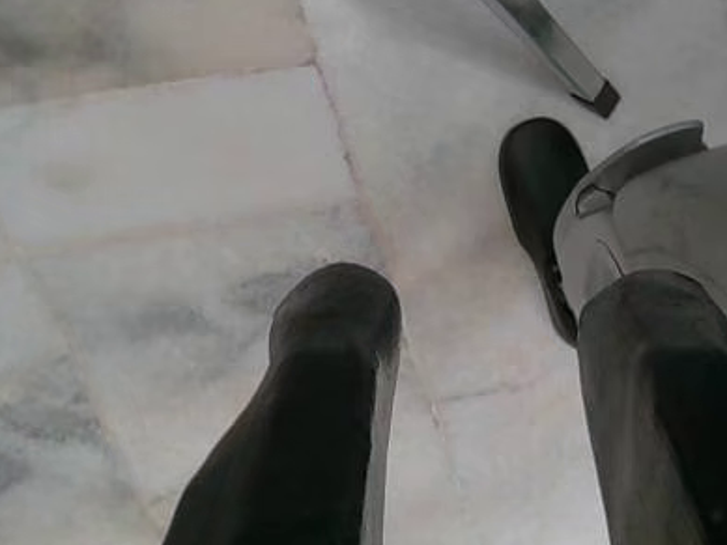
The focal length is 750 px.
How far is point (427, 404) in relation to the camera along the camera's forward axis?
1.961ft

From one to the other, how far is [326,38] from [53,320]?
30.7cm

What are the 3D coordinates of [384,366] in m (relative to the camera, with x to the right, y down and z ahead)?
(0.003, 0.011, 0.084)

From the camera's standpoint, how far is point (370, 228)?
577 mm

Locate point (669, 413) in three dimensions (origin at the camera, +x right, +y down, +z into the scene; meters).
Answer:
(0.029, 0.013, 0.068)

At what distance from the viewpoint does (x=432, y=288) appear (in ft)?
1.907

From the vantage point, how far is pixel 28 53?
0.576 meters

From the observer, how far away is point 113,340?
0.612 meters

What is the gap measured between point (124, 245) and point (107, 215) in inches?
1.01

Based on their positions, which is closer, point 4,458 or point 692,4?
point 692,4

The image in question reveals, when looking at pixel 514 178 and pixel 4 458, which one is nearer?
pixel 514 178

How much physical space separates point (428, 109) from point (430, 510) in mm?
322

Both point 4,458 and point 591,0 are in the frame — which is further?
point 4,458

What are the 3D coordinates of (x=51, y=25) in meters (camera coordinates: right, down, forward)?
(-0.226, -0.181, 0.570)

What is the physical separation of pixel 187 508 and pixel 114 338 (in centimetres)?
57.4

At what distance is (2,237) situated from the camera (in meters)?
0.604

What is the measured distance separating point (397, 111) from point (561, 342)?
220 mm

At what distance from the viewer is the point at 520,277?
57.3 centimetres

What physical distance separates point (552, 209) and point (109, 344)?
361mm

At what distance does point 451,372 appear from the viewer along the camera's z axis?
591 mm

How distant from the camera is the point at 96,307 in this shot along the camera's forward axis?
0.608 m
